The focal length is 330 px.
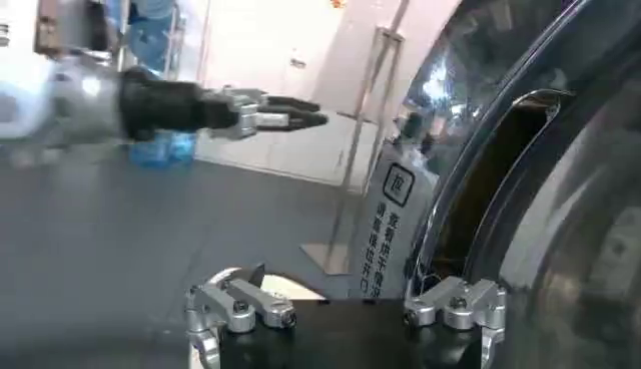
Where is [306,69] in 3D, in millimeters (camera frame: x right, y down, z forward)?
(-173, -1185, 3244)

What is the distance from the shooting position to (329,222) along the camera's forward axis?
2143 mm

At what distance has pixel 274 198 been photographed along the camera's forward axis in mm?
2434

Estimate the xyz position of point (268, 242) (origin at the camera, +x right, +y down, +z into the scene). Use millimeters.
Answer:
(-270, 247, 1610)

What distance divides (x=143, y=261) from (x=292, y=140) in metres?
2.199

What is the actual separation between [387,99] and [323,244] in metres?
0.769

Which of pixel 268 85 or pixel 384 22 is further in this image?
pixel 268 85

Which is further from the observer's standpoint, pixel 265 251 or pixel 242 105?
pixel 265 251

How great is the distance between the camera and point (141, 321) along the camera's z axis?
894 millimetres

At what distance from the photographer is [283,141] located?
3231 millimetres

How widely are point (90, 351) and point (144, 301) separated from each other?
22.6cm

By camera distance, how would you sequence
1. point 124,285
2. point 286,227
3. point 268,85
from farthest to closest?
1. point 268,85
2. point 286,227
3. point 124,285

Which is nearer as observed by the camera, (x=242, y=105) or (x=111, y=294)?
(x=242, y=105)

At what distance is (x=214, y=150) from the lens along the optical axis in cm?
320.1

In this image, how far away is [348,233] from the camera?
196.7cm

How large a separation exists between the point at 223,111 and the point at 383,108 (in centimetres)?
122.1

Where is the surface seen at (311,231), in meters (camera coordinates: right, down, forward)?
(-0.072, 0.229, 1.901)

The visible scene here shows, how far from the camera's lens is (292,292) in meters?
0.790

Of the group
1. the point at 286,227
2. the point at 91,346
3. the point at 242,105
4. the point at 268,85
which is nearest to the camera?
the point at 242,105

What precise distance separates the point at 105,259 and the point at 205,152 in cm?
217.0

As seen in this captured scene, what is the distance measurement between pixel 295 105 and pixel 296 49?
3091 millimetres

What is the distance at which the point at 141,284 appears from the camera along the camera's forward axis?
1054mm

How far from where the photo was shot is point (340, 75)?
138.8cm
